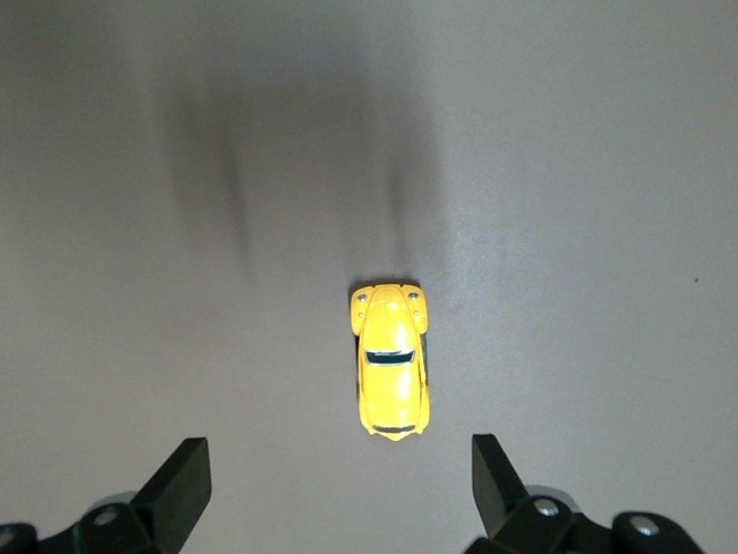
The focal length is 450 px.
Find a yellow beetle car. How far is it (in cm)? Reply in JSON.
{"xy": [388, 312], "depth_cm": 24.7}
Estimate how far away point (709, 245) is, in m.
0.258
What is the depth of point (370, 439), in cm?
30.4
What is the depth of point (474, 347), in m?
0.283
